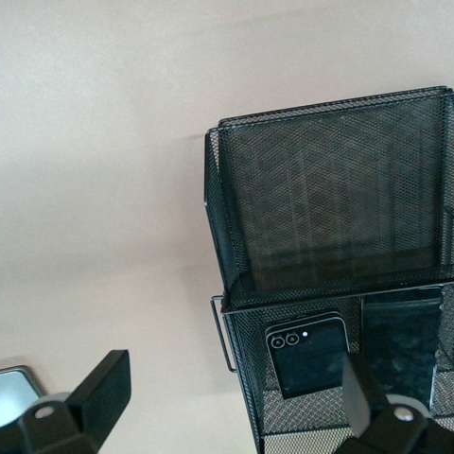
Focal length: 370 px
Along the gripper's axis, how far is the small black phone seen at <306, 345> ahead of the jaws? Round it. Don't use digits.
Sixteen centimetres
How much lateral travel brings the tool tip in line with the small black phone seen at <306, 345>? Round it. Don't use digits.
Five centimetres right
